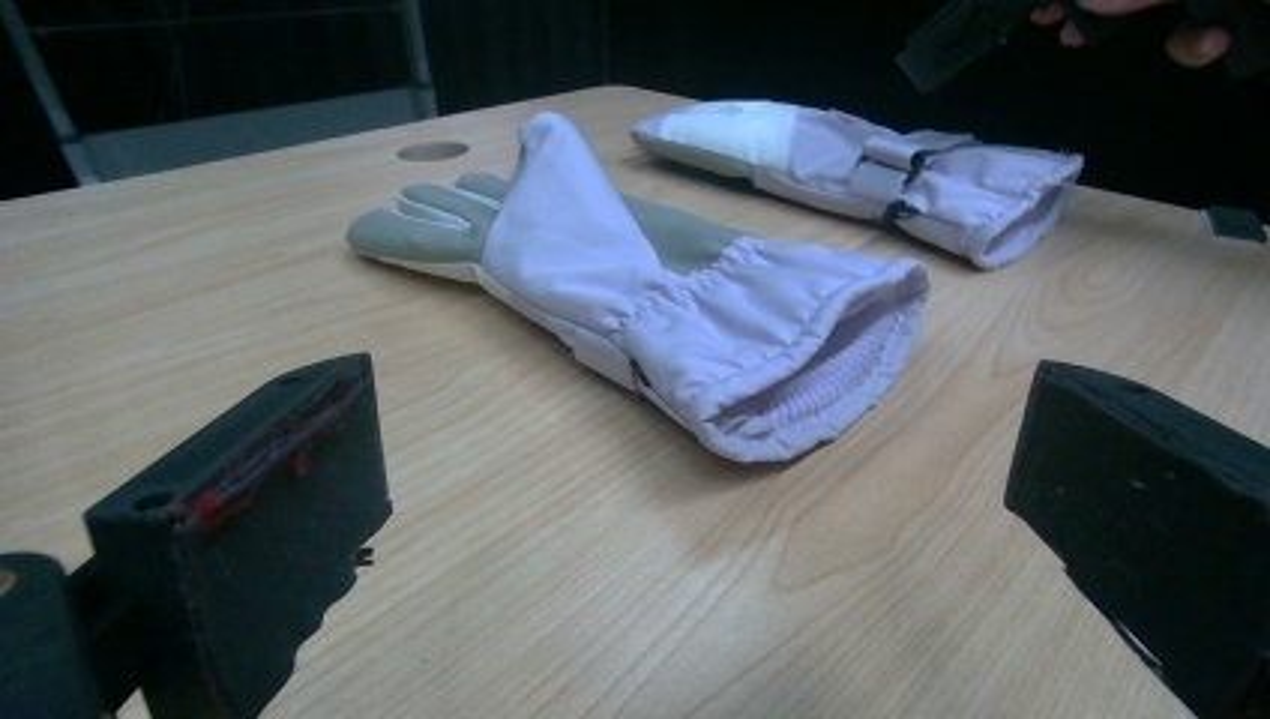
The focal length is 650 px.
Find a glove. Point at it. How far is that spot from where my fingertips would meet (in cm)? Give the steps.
Where the fingertips would meet: at (690, 403), depth ≈ 11.4 cm
Glove: at (968, 193), depth ≈ 30.8 cm
Ahead = object depth - fingertip depth = 30.8 - 11.4 = 19.4 cm
Right of the fingertips ≈ 14.9 cm
Down from the fingertips ≈ -8.7 cm
Distance = sqrt(ahead^2 + right^2 + down^2) = sqrt(19.4^2 + 14.9^2 + (-8.7)^2) = 26.0 cm
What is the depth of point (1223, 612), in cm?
6.3
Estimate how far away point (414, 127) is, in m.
0.519
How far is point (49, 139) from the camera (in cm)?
104.9
